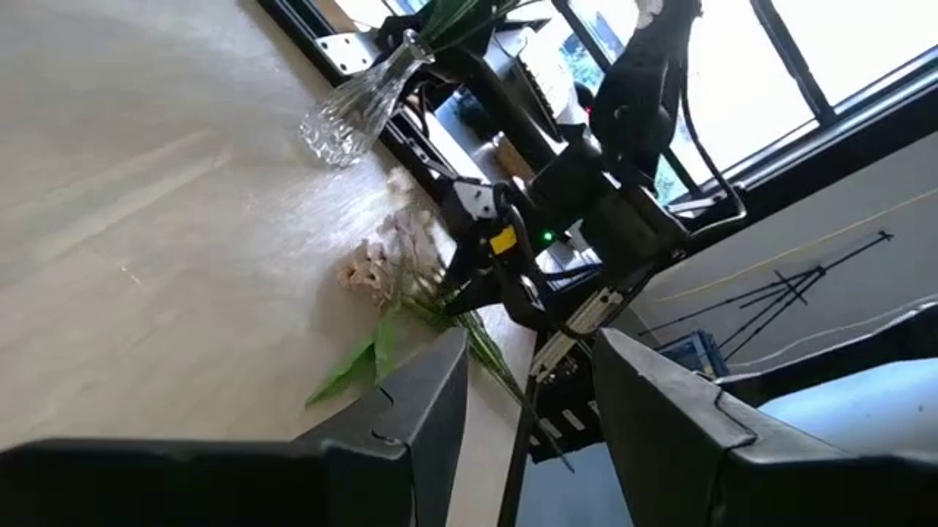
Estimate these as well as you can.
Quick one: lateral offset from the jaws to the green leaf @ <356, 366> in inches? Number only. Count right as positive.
-4.1
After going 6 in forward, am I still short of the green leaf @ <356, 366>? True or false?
true
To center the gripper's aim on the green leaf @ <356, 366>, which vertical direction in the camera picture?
down
